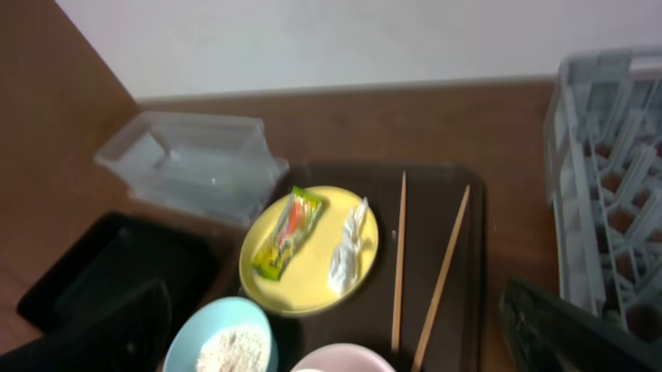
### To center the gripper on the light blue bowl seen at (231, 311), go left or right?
Left.

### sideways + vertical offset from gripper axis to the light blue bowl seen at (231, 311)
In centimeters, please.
Left: 11.0 centimeters, down: 21.5 centimeters.

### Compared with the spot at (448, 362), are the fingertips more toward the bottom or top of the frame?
Top.

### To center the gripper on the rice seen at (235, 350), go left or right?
Left.

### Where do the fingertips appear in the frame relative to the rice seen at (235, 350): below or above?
Above.

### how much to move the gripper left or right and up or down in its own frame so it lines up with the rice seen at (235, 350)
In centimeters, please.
Left: 10.2 centimeters, down: 24.6 centimeters.

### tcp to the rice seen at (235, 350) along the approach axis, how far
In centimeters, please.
18.4 centimeters.

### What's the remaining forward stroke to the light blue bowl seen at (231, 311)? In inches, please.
8.3 inches.

